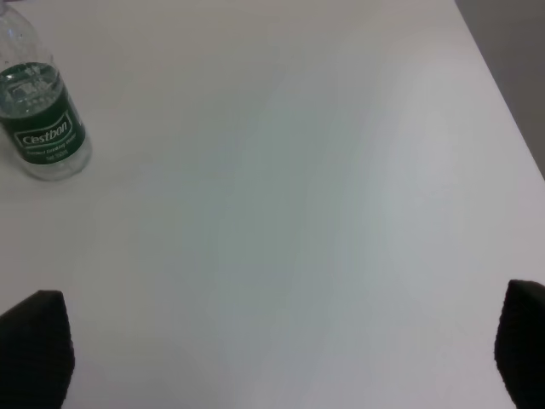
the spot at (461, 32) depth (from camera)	442 mm.
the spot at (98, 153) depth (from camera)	344 mm.
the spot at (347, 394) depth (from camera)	254 mm.
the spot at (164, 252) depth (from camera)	299 mm.
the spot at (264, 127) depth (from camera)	365 mm.
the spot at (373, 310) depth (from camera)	282 mm.
